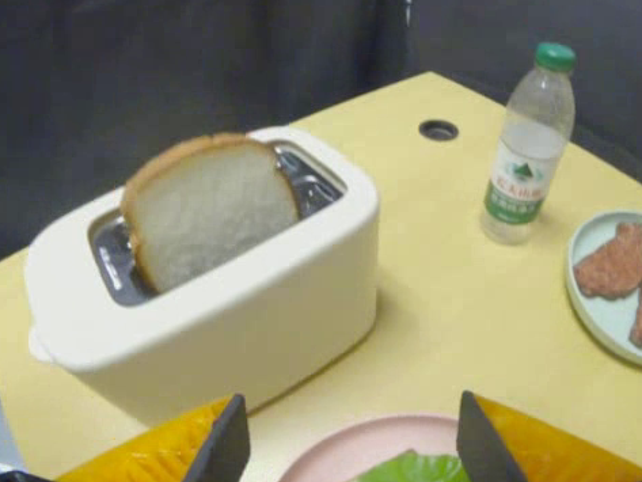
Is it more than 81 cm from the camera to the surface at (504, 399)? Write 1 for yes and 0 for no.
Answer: 0
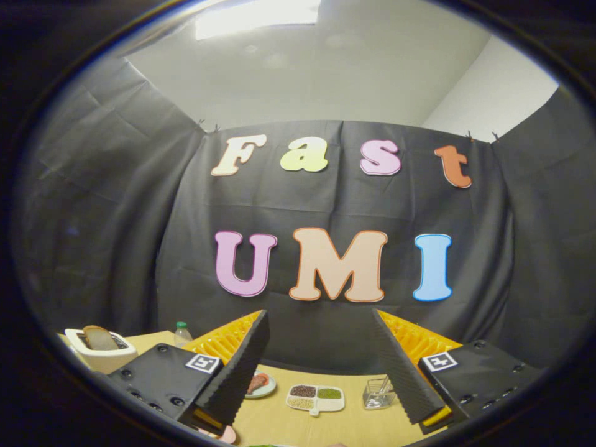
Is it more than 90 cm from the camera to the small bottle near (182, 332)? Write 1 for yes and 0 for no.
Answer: 0
